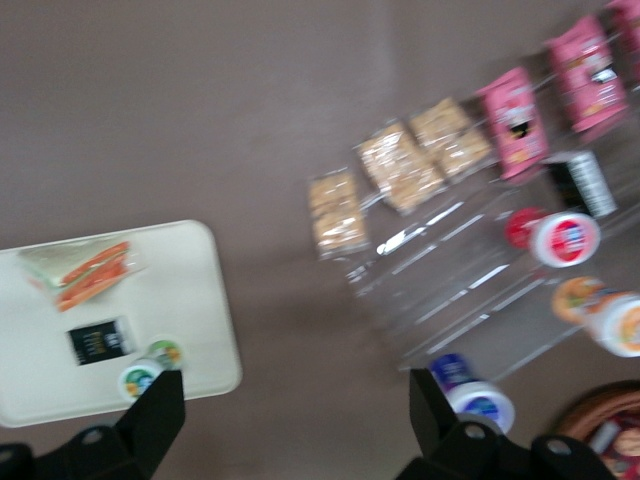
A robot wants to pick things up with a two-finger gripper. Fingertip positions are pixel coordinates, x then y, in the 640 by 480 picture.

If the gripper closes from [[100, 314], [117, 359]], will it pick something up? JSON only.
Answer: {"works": true}

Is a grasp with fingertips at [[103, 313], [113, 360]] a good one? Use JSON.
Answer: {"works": true}

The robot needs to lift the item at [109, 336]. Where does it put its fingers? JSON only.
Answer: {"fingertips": [[96, 314], [111, 361]]}

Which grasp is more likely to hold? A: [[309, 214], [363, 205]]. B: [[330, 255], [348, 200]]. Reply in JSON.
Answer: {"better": "A", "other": "slips"}

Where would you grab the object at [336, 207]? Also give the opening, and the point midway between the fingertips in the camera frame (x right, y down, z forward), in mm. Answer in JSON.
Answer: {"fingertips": [[306, 219], [366, 205]], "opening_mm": 83, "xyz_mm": [16, -38, 522]}

